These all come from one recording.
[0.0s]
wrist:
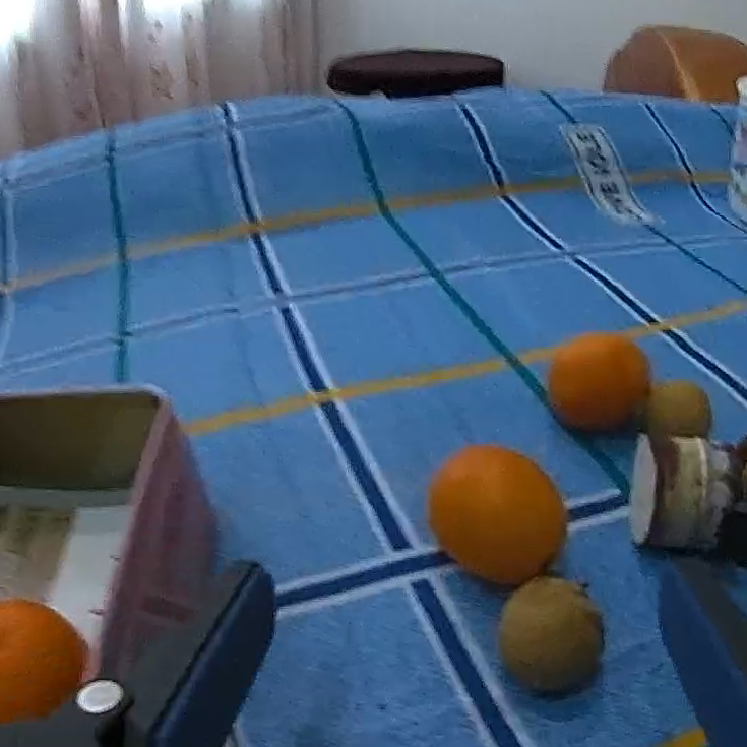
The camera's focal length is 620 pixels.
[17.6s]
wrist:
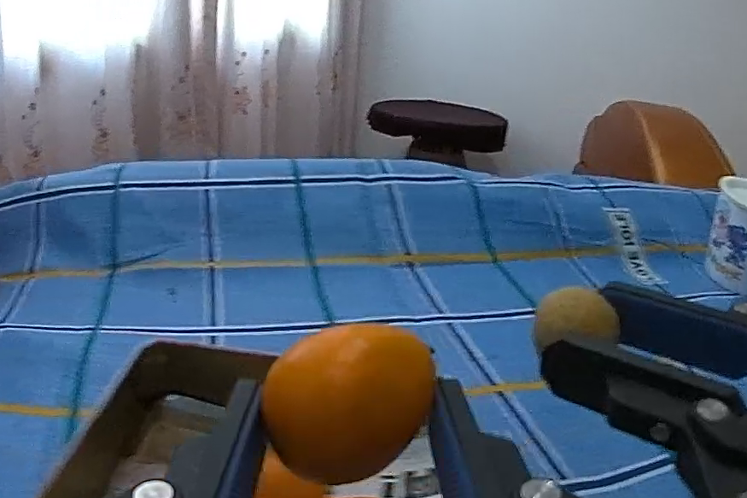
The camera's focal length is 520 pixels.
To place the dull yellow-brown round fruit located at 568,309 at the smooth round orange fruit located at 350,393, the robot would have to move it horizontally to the left in the image.
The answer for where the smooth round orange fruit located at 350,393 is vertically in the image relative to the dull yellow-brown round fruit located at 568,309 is down.
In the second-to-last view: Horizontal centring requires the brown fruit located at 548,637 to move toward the left.
